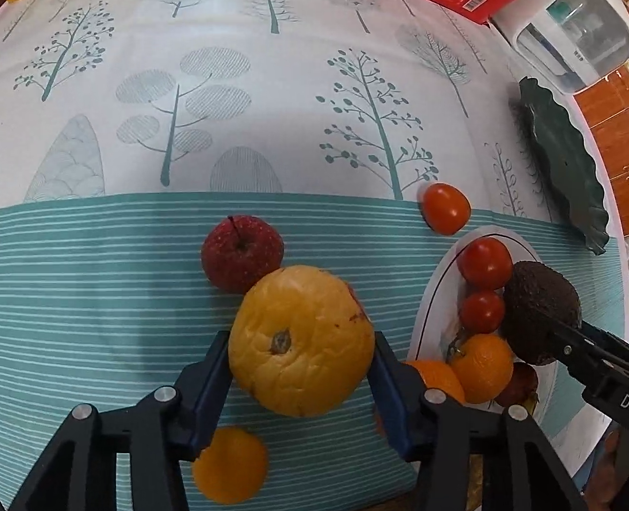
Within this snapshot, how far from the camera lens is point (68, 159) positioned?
0.110 m

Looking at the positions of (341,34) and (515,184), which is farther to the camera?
(515,184)

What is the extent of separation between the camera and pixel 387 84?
187 millimetres

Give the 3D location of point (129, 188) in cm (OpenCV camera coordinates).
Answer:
(-8.9, -3.3, 12.0)

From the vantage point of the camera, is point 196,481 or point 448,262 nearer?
point 196,481

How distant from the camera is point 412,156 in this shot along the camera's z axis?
17.7 centimetres

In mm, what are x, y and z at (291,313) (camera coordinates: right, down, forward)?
(-7, 17, 86)

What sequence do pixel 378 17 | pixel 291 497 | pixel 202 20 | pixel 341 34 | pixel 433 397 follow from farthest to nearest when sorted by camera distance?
pixel 378 17 > pixel 341 34 > pixel 202 20 > pixel 291 497 > pixel 433 397

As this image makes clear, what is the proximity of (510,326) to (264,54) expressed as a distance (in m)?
0.238

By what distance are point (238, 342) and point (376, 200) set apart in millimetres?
110

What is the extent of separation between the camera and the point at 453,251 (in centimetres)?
17.2

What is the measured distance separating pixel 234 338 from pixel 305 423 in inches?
2.63

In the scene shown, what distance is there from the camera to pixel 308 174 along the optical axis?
0.150 metres

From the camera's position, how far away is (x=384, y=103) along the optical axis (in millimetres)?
180

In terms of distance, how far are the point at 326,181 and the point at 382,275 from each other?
0.188 ft

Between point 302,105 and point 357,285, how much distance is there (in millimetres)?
108

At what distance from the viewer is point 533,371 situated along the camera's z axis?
15.0cm

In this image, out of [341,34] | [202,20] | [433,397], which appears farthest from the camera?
[341,34]

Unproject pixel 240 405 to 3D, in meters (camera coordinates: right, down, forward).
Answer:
(-0.033, 0.068, 0.118)

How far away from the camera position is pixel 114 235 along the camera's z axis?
0.114m

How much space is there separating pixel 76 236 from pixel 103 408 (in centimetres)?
8.3

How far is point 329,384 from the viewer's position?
0.084m

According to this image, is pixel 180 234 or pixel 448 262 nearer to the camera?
pixel 180 234
